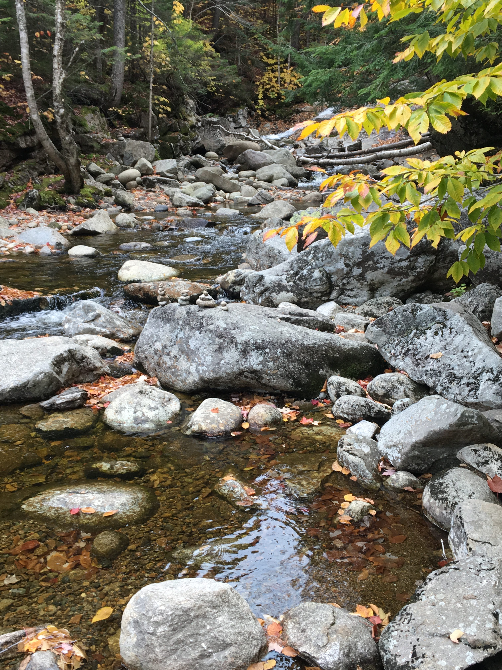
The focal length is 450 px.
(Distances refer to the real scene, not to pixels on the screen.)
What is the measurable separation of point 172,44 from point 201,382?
77.3 ft

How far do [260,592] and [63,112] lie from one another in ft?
51.7

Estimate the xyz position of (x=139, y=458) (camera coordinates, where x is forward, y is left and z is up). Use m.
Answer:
(4.17, 1.04, -1.15)

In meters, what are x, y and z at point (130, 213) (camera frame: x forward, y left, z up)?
(16.19, 4.35, 4.40)

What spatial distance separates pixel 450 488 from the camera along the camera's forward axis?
10.8ft

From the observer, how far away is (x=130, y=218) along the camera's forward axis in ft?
47.8

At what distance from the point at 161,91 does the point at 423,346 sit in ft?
84.8

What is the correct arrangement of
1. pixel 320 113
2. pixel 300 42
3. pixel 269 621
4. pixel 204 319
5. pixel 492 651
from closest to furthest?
pixel 492 651 < pixel 269 621 < pixel 204 319 < pixel 320 113 < pixel 300 42

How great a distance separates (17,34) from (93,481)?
19450 millimetres

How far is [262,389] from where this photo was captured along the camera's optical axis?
522 centimetres

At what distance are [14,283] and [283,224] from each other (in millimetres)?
6989

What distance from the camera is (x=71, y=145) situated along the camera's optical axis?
14.9 meters

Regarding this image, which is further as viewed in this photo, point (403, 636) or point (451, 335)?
point (451, 335)

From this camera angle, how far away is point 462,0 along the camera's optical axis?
89.7 inches

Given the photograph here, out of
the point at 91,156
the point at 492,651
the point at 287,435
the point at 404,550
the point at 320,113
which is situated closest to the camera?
the point at 492,651

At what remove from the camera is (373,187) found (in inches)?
94.6

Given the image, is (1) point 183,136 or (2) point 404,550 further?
(1) point 183,136

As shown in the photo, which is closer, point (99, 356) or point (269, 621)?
point (269, 621)

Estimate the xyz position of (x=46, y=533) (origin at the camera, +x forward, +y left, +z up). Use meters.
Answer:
(3.20, 1.46, -1.42)

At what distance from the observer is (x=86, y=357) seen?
568 centimetres

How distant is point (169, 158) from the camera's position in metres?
23.4

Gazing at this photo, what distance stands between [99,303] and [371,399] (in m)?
5.61

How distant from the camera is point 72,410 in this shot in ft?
16.4
